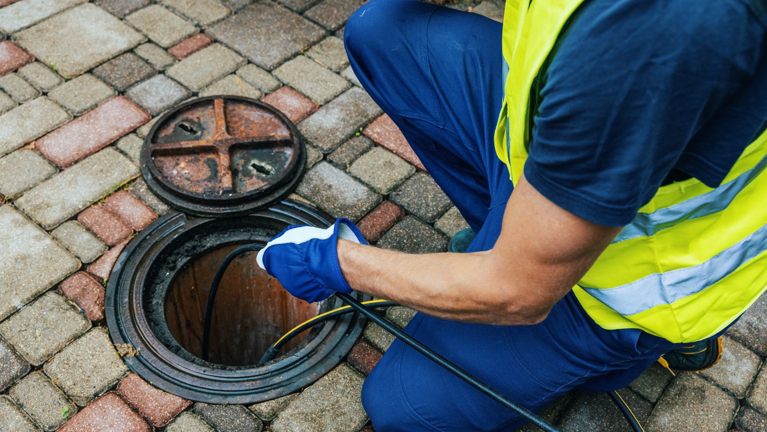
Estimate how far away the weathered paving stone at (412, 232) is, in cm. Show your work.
Endpoints: (380, 237), (447, 249)
Real span ≈ 28.6 cm
Apparent span = √((447 − 380)² + (249 − 237)²) = 68 px
Focal length ≈ 650 px
Distance from the camera = focal length × real span / apparent span = 650 × 28.6 / 68 = 273.4 cm
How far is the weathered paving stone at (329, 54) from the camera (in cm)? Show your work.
Endpoints: (311, 58), (341, 39)
Real span ≈ 19.1 cm
Apparent span = √((341 − 311)² + (58 − 39)²) = 36 px
Distance from the camera = focal length × real span / apparent span = 650 × 19.1 / 36 = 344.9 cm
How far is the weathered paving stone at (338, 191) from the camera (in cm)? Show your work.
Endpoints: (306, 172), (368, 212)
Real span ≈ 32.9 cm
Apparent span = √((368 − 306)² + (212 − 172)²) = 74 px
Distance from the camera = focal length × real span / apparent span = 650 × 32.9 / 74 = 289.0 cm
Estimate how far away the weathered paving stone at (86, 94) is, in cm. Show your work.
Endpoints: (48, 95), (116, 93)
Real span ≈ 32.8 cm
Apparent span = √((116 − 48)² + (95 − 93)²) = 68 px
Distance from the camera = focal length × real span / apparent span = 650 × 32.8 / 68 = 313.5 cm
